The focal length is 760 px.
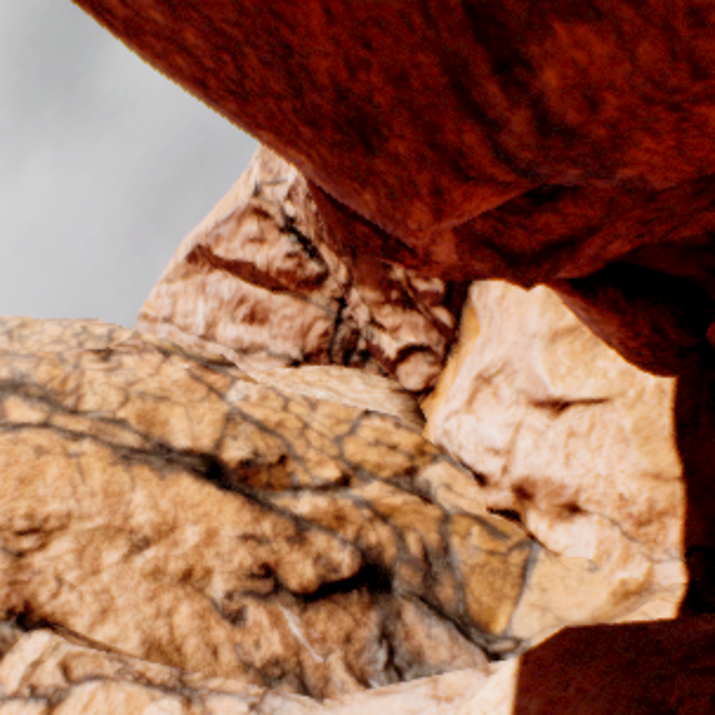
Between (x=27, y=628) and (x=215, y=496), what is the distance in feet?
20.3

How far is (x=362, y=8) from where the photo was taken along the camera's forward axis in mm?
2834

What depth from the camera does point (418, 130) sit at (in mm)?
3252

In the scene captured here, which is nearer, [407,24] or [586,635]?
[407,24]

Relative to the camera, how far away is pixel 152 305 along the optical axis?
45216 millimetres

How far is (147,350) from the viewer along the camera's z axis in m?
24.7

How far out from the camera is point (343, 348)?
1497 inches

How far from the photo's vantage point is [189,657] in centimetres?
1556

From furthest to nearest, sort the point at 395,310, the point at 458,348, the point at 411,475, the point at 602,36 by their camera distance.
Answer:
the point at 395,310, the point at 458,348, the point at 411,475, the point at 602,36

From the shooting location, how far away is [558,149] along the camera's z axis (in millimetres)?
3142

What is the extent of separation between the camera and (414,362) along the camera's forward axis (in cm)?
2819

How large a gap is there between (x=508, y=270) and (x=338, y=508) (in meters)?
16.0

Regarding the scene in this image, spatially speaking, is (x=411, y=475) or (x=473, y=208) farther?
(x=411, y=475)

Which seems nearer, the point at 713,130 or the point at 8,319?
the point at 713,130

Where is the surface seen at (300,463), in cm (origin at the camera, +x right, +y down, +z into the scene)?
(-169, 315, 2147)

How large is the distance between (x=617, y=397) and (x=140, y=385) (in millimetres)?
13147

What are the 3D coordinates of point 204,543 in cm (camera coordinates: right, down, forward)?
(-390, 476, 1826)

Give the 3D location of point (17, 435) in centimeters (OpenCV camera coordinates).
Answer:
(-912, 211, 1914)

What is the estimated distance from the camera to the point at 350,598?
18869 millimetres

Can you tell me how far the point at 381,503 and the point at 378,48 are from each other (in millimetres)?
19047

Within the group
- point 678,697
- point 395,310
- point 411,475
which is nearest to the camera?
point 678,697

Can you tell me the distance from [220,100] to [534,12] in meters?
1.62

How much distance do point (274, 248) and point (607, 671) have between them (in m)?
33.7
